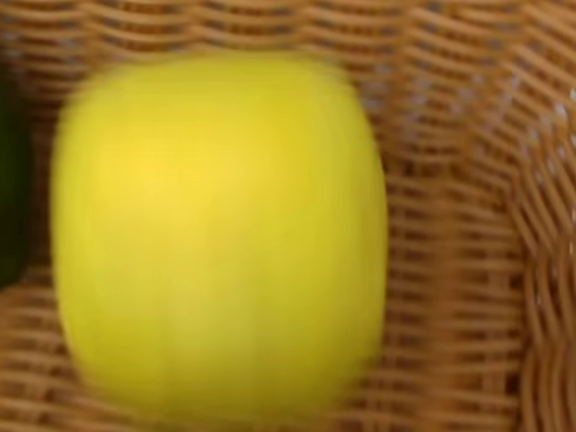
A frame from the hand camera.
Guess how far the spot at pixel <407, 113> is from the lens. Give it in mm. 251
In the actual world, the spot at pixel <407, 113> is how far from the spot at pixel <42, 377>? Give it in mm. 114
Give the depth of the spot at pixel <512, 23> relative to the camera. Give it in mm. 227
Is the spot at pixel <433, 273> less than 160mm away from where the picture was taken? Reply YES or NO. NO
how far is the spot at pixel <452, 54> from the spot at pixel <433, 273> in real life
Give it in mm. 57
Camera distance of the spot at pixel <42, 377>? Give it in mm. 237
